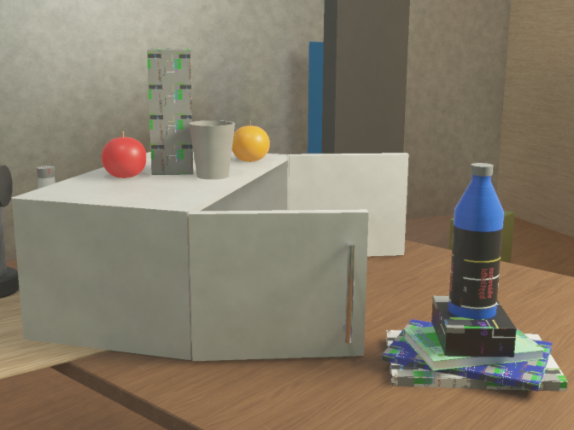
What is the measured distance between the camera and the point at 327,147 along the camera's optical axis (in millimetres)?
2422

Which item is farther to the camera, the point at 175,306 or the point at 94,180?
the point at 94,180

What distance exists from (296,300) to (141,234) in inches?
9.64

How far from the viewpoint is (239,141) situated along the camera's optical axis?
56.35 inches

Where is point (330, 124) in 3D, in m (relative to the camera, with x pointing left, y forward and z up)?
(-0.141, 2.396, 0.288)

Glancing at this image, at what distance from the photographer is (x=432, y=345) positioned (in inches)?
42.39

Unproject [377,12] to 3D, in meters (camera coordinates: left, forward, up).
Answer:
(-0.299, 2.455, 0.667)

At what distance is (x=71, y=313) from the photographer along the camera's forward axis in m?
1.157

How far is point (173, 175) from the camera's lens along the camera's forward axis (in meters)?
1.327

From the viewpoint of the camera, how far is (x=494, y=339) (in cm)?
102.9

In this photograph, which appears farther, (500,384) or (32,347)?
(32,347)

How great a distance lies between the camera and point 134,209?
1.086 meters

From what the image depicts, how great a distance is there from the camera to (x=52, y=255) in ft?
3.748

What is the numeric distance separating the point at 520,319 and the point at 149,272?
0.637 meters

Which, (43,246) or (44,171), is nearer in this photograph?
(43,246)

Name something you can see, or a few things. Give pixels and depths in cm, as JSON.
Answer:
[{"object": "cup", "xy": [212, 148], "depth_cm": 127.1}, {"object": "bottle", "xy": [476, 248], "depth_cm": 103.2}, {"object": "box", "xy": [473, 333], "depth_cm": 102.8}]

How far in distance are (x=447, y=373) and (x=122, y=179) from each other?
62.6 centimetres

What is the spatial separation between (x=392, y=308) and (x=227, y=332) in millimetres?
360
